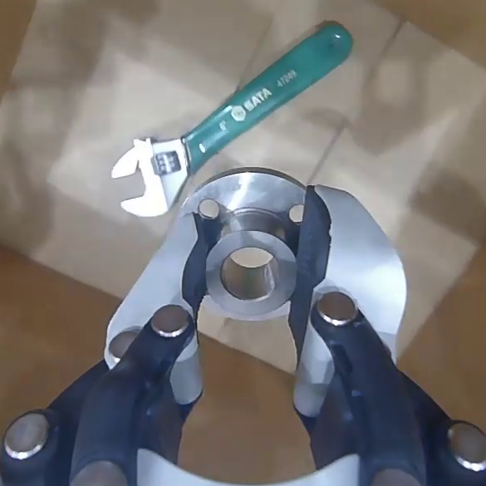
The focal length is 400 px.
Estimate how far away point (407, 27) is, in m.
0.215
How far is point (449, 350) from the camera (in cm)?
23.1
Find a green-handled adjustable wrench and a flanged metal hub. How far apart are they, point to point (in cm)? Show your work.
Green-handled adjustable wrench: pixel (230, 120), depth ≈ 22.2 cm
Flanged metal hub: pixel (247, 277), depth ≈ 13.1 cm
Gap across the image ≈ 7.8 cm
Depth gap = 22.2 - 13.1 = 9.1 cm
Distance = √(gap across the image² + depth gap²) = √(7.8² + 9.1²) = 12.0 cm
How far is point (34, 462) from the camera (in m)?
0.066
